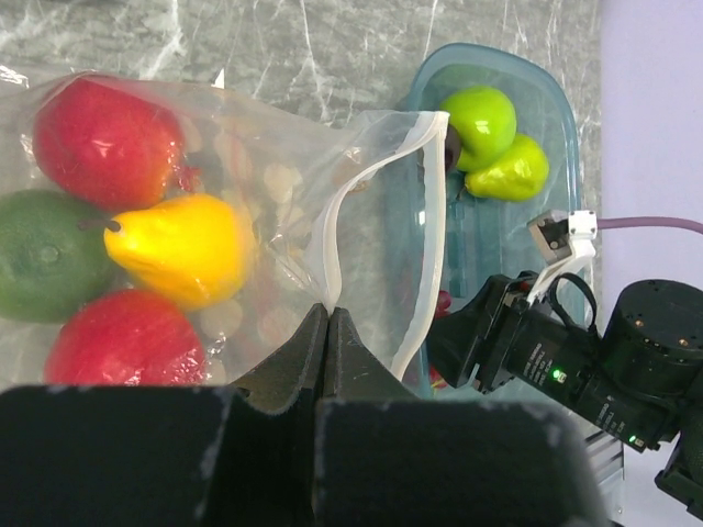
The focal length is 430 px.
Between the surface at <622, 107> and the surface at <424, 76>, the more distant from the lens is the surface at <622, 107>.
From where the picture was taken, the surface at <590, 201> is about 25.6 in away.
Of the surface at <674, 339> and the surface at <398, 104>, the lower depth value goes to the surface at <674, 339>.
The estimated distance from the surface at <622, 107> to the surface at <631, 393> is 22.9 in.
